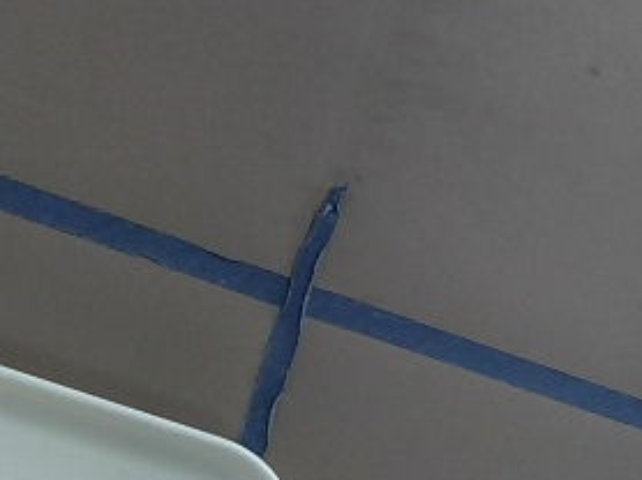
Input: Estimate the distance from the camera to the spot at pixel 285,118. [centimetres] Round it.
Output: approximately 35 centimetres
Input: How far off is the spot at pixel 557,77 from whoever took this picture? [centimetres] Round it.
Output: approximately 38 centimetres
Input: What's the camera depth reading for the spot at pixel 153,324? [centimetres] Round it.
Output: approximately 33 centimetres
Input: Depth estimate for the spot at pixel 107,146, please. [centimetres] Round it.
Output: approximately 33 centimetres
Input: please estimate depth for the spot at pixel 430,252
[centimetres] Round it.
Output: approximately 36 centimetres
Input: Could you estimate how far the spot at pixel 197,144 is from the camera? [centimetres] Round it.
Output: approximately 34 centimetres
